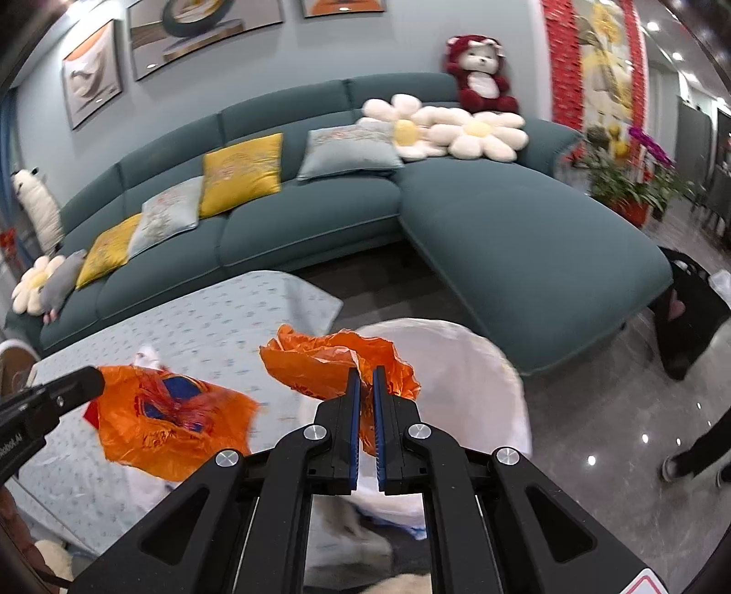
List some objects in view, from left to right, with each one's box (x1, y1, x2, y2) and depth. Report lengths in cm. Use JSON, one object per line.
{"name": "teal sofa", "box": [5, 73, 672, 373], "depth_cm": 52.6}
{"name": "light gray pillow", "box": [127, 176, 204, 259], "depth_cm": 99.1}
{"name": "yellow pillow", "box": [199, 133, 283, 218], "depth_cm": 105.3}
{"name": "light gray pillow", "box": [297, 122, 403, 180], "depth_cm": 103.1}
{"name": "white trash bin", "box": [298, 318, 532, 530], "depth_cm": 37.8}
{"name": "white plush toy", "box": [358, 94, 446, 161], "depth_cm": 124.1}
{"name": "white plush toy", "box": [428, 107, 529, 162], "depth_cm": 109.7}

